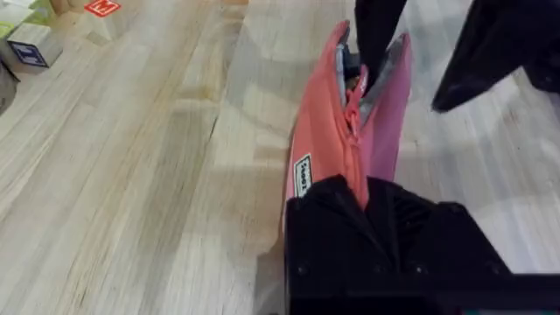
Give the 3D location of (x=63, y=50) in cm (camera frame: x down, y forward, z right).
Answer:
(-12.2, 35.2, -23.6)

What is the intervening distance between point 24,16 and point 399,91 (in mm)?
379

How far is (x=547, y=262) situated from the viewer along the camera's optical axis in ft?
0.910

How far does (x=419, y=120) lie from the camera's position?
0.354 metres

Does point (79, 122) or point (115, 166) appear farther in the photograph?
point (79, 122)

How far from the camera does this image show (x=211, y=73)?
358 millimetres

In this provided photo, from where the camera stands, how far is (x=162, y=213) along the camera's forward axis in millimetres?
263

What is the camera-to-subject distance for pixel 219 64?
36.6cm

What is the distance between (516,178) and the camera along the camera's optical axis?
325 millimetres

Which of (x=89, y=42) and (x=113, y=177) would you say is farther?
(x=89, y=42)

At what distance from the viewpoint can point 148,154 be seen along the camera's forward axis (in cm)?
29.2

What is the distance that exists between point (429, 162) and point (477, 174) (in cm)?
5.0

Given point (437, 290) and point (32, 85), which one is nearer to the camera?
point (437, 290)

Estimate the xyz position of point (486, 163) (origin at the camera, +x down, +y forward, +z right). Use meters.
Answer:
(0.002, 0.331, 0.217)

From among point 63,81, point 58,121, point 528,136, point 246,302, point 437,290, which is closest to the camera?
point 437,290

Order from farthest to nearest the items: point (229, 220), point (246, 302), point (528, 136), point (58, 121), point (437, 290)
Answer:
point (528, 136), point (58, 121), point (229, 220), point (246, 302), point (437, 290)

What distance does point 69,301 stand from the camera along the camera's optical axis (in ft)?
0.727

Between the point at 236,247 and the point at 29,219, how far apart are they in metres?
0.163

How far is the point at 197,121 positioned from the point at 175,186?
0.075 m

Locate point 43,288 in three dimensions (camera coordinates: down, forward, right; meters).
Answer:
(0.090, 0.224, -0.165)

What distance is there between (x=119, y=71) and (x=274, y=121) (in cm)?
17.7

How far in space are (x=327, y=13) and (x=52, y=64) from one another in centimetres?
34.4

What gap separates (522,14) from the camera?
133 mm
